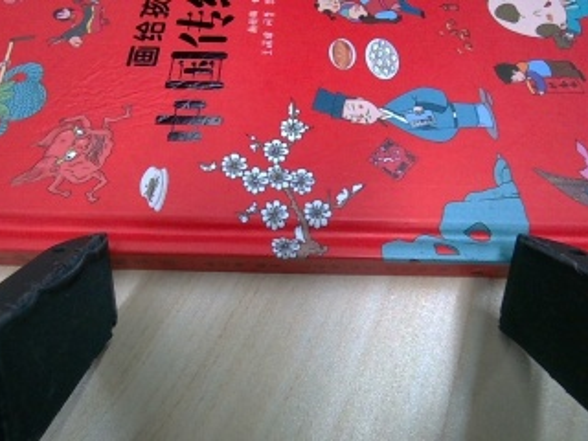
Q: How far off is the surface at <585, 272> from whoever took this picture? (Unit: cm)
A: Approximately 6.8 cm.
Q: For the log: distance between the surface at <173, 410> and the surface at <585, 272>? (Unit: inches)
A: Somewhere around 3.3 in.
